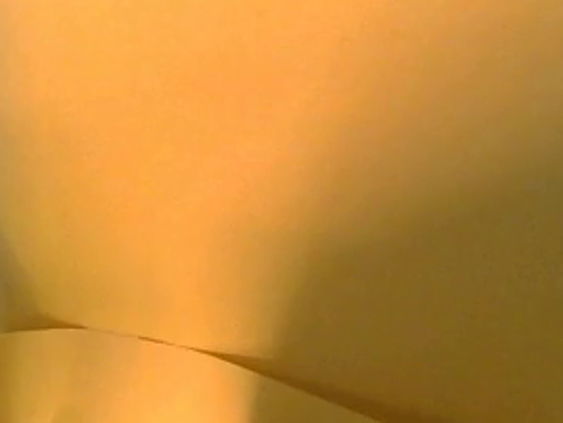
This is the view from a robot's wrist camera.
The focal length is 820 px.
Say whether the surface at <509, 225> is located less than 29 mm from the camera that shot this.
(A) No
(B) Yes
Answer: A
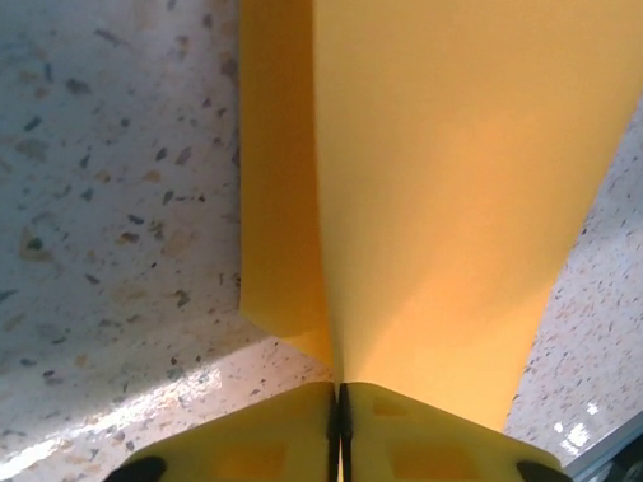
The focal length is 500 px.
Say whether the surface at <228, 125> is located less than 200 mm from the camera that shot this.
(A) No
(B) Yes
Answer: B
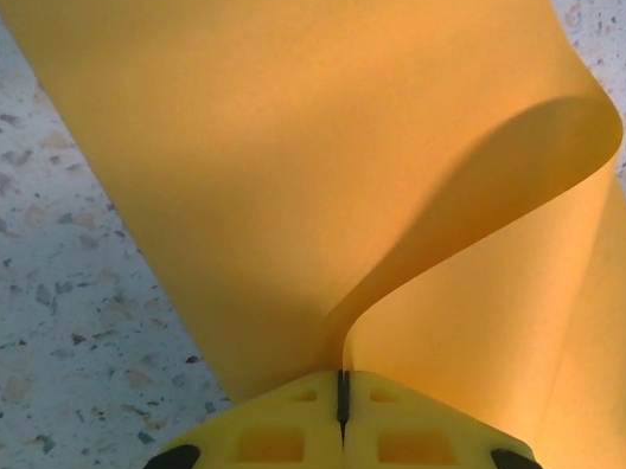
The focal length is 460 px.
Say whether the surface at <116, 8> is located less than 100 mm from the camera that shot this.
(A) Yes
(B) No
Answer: A
